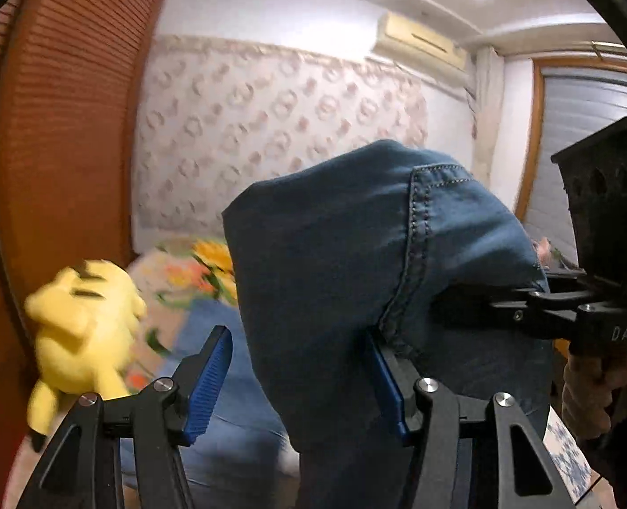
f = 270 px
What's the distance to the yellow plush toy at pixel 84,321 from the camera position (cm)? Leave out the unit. 34.7
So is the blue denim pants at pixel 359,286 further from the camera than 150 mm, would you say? no
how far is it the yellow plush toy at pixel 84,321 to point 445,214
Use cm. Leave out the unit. 52.8
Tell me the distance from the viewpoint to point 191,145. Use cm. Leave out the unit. 168.7
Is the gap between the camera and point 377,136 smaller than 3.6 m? yes
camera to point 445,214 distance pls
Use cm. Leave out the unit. 10.5
